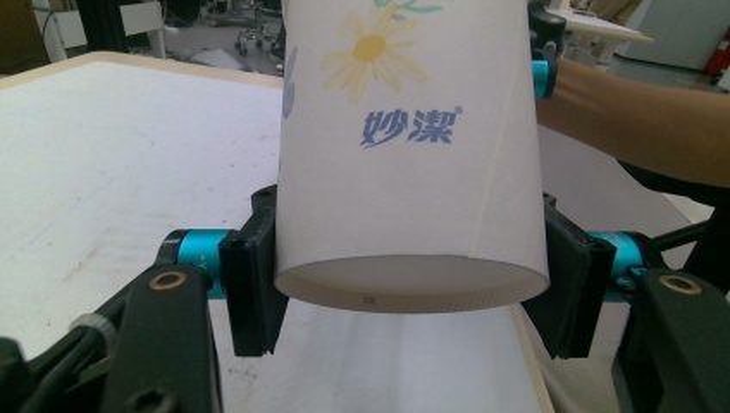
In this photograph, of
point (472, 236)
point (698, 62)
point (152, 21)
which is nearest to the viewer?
point (472, 236)

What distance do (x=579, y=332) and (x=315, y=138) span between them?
0.234ft

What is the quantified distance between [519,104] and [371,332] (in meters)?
0.163

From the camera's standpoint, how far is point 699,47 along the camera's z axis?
4156 millimetres

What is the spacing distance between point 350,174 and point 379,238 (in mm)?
14

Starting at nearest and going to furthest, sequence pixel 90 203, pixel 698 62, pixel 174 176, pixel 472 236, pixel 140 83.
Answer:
pixel 472 236, pixel 90 203, pixel 174 176, pixel 140 83, pixel 698 62

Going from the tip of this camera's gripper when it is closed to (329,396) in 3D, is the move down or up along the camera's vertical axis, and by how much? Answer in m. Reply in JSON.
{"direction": "down", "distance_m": 0.082}

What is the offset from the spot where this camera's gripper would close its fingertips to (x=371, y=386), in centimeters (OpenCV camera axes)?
(-0.7, 8.1, 6.9)

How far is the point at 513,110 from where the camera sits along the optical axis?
7.5 cm

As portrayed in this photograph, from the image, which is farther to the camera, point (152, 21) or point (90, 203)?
point (152, 21)

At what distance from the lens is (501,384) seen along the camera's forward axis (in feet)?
0.636

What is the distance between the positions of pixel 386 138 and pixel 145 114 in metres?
0.415

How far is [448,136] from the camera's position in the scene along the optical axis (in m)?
0.070

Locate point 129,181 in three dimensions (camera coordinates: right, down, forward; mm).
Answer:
(-187, -20, 295)

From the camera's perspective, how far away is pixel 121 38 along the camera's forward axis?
3.784 feet

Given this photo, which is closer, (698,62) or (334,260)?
(334,260)

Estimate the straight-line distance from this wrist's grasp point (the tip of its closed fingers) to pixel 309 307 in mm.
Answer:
123

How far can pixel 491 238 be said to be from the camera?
2.71 inches

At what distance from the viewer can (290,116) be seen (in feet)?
0.276

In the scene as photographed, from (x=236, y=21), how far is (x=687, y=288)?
384.5 centimetres

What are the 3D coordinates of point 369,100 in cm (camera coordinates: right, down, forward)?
(0.1, -2.0, 7.2)

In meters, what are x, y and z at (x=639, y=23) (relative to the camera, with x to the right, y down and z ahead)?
(2.976, -1.991, 4.021)

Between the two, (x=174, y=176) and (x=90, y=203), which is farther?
(x=174, y=176)

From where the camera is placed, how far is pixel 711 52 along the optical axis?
13.644 feet

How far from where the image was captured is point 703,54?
13.717ft

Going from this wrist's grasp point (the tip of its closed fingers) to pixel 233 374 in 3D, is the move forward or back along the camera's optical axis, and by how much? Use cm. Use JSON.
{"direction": "forward", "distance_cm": 6.4}

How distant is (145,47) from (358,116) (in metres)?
2.899
